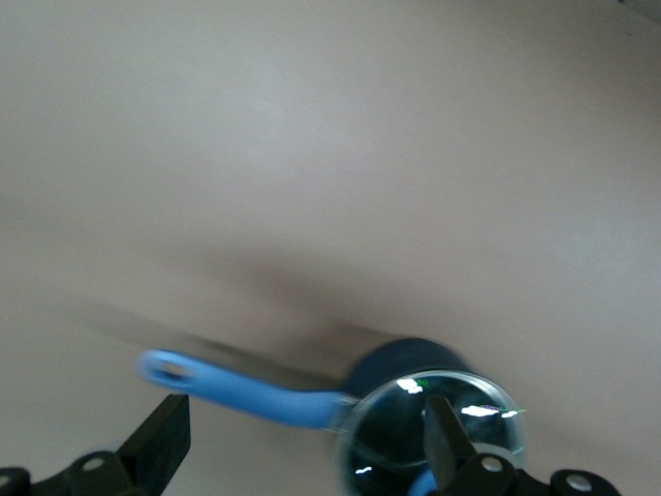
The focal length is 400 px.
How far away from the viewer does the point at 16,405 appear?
1.329ft

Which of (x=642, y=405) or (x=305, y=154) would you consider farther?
(x=642, y=405)

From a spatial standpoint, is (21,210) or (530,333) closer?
(21,210)

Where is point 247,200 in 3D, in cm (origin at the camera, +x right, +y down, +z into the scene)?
(-8.4, -5.0, 38.8)

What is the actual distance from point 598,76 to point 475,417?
349 mm

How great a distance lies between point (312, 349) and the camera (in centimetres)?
42.2

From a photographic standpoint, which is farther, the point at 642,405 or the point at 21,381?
the point at 642,405

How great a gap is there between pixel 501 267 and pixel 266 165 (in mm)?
263

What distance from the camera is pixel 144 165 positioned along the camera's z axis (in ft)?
1.23

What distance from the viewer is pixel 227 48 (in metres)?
0.36

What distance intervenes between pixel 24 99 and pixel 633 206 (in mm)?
604

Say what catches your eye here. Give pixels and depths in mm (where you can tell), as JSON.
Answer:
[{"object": "lid", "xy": [399, 431]}, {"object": "handle", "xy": [239, 391], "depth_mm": 331}]

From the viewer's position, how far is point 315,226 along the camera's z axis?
399mm

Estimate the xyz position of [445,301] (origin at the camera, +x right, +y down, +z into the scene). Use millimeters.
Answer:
(119, 52, 424)

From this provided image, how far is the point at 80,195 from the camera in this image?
0.37 m

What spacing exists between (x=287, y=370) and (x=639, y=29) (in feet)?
1.59

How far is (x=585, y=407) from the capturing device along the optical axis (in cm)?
46.1

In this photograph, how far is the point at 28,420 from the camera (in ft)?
1.34
